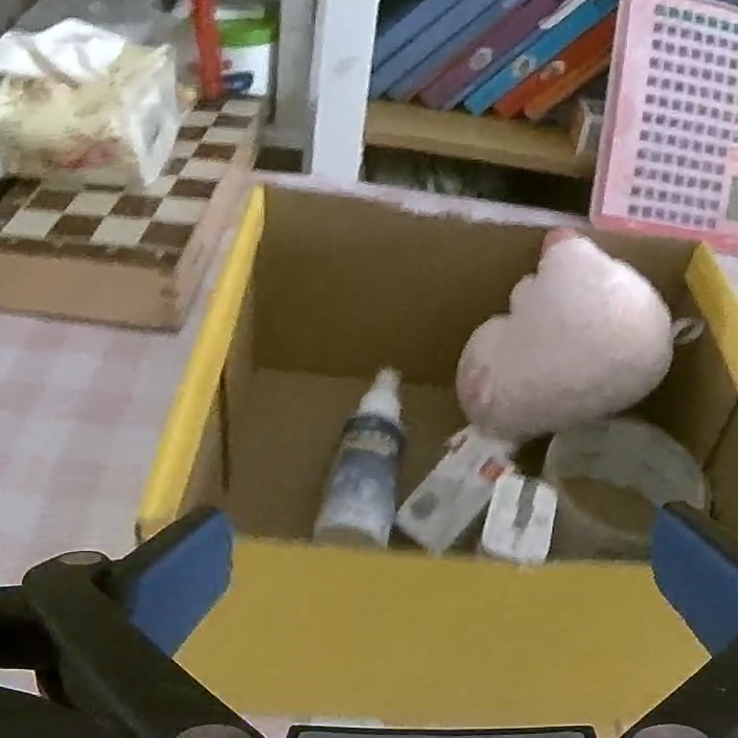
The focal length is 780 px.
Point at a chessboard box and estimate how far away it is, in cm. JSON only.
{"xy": [109, 234], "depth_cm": 44.0}
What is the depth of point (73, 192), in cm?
47.5
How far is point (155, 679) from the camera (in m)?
0.07
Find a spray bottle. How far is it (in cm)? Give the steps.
Pixel: (365, 459)
Endpoints: (337, 450), (400, 466)
Span in the image = √((400 − 337)² + (466 − 450)²) = 65 px
Actual span ≈ 3.0 cm
Distance from the camera = focal length × actual span ÷ span in the image = 780 × 3.0 ÷ 65 = 36.0 cm
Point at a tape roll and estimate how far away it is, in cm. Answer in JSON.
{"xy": [626, 475], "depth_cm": 40.0}
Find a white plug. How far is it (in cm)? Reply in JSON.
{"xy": [519, 516], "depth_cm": 31.5}
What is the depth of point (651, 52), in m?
0.61
